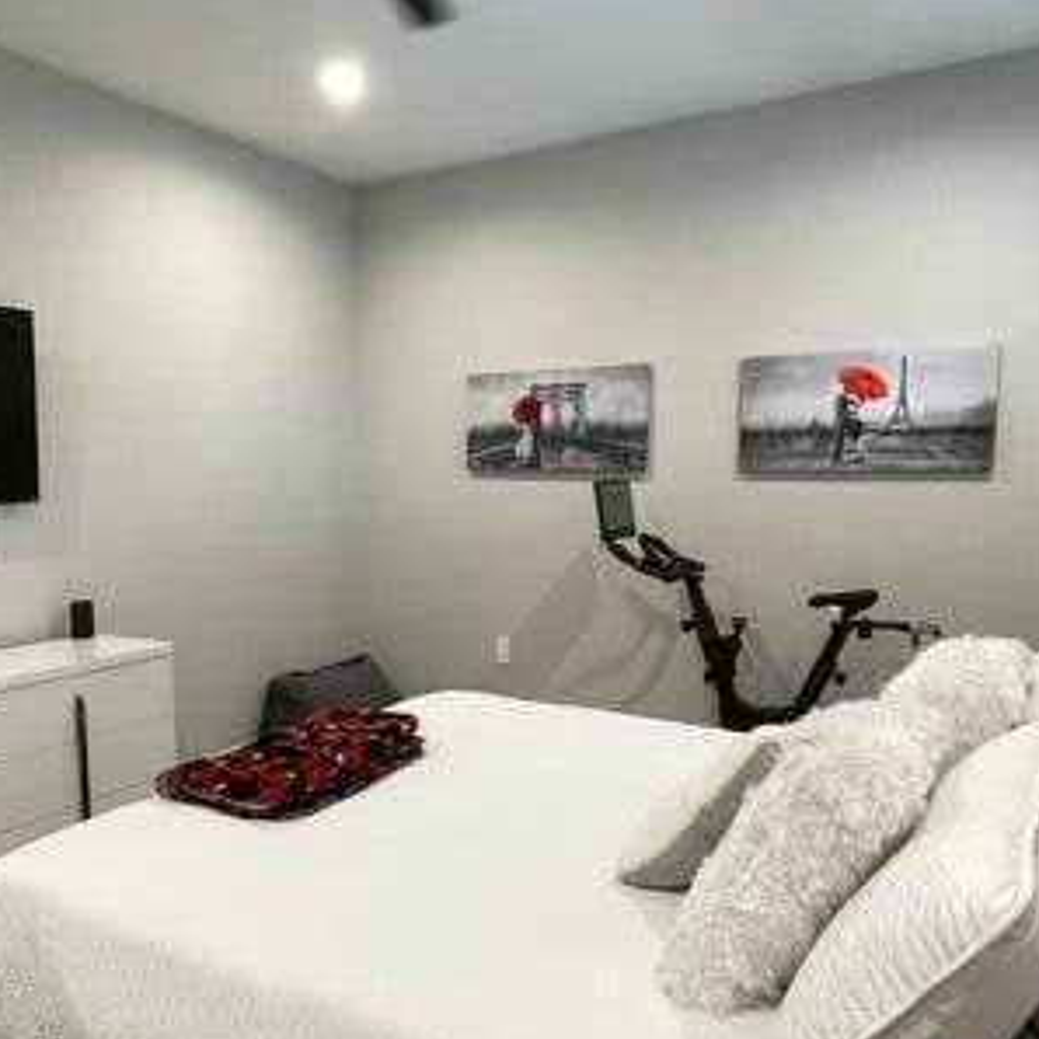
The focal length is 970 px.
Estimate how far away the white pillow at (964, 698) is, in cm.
169.0
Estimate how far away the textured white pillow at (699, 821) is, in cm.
157.3
